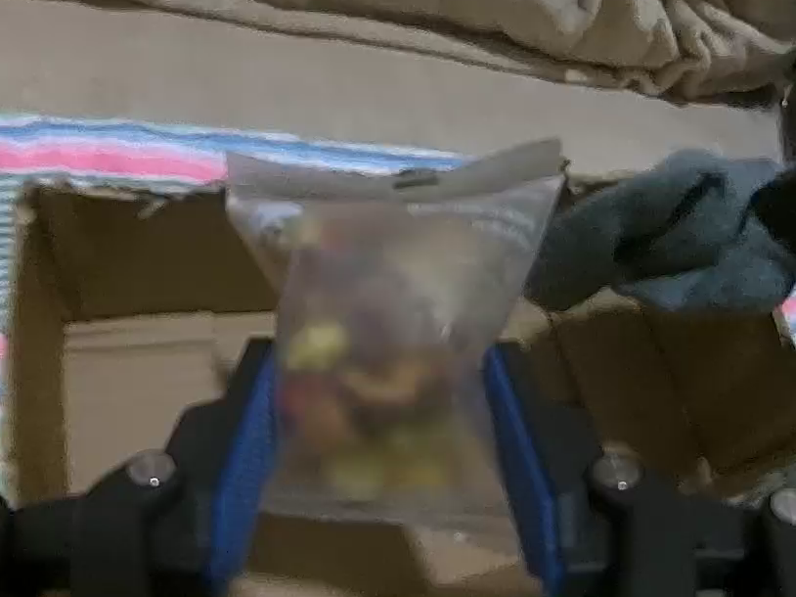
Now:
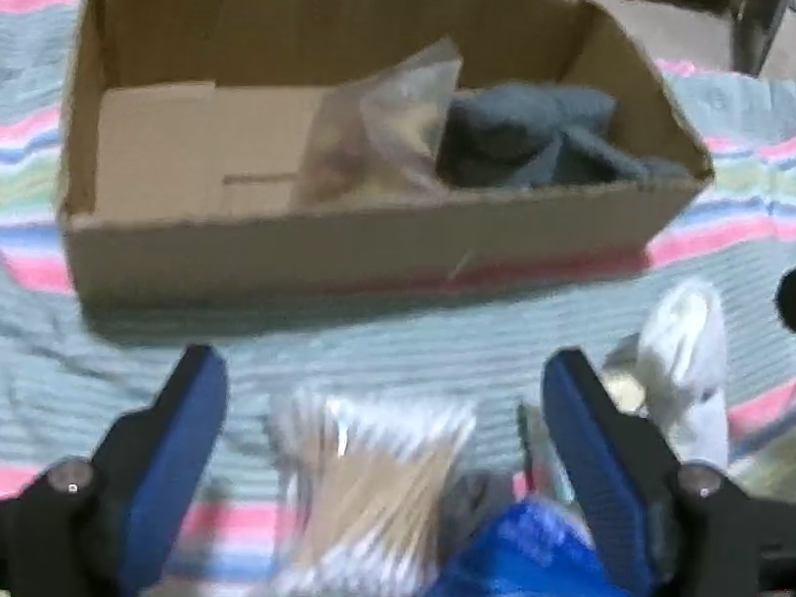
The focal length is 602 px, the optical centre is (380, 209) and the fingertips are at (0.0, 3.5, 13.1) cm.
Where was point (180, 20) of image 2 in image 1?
[159, 241]
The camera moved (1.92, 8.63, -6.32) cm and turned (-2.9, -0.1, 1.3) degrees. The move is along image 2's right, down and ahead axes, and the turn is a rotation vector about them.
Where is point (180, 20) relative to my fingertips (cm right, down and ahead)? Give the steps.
Same point in image 1: (159, 241)
Lens distortion: too large to triangulate
Depth: about 23.9 cm
Right of the camera: about -8.6 cm
Down from the camera: about -8.1 cm
From the fingertips = (right, down, depth) - fingertips = (-8.6, -8.1, 23.9) - (0.0, 3.5, 13.1) = (-8.6, -11.6, 10.8) cm
If I closed now, would that point be between the fingertips? no
